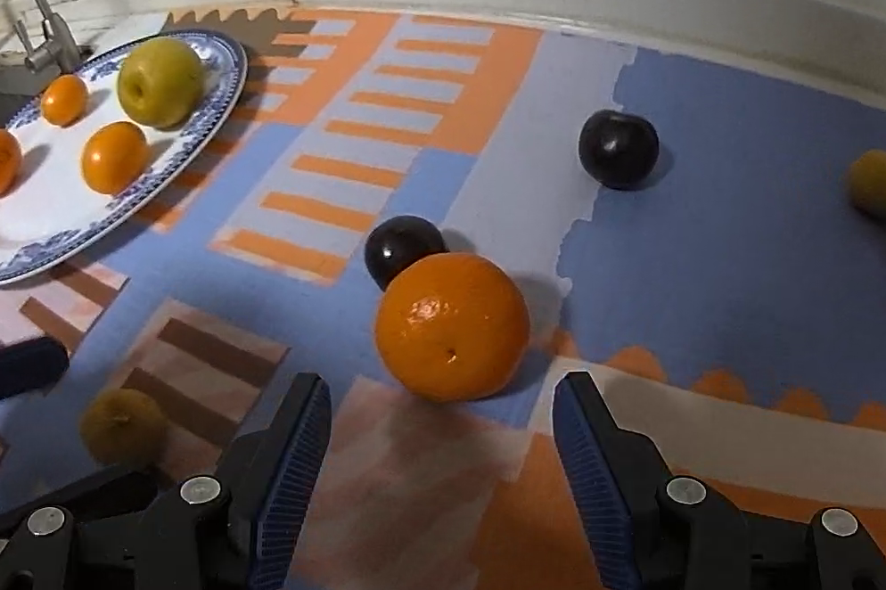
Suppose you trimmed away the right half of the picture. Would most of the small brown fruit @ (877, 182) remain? no
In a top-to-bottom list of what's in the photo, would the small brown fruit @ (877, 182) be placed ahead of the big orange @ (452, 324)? yes
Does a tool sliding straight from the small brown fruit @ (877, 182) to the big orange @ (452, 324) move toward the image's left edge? yes
